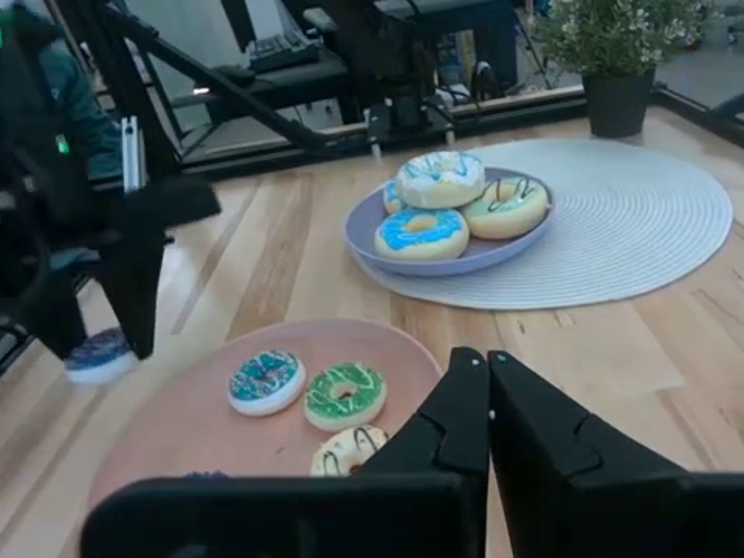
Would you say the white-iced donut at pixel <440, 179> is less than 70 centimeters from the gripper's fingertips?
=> yes
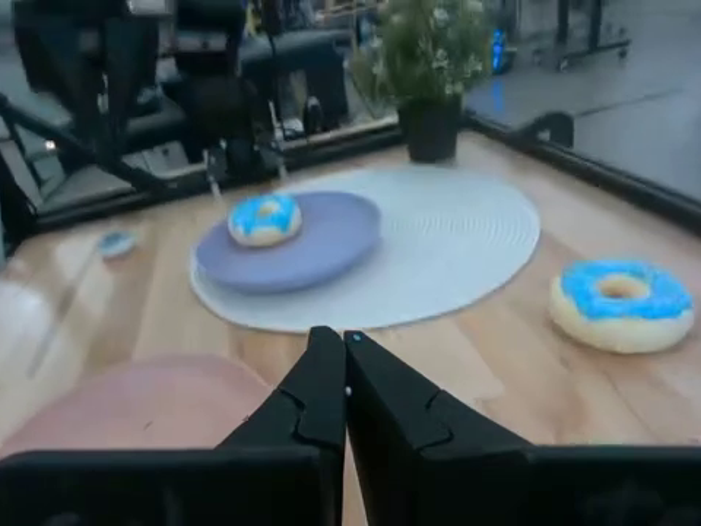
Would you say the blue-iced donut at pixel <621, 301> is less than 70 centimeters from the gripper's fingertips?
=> yes
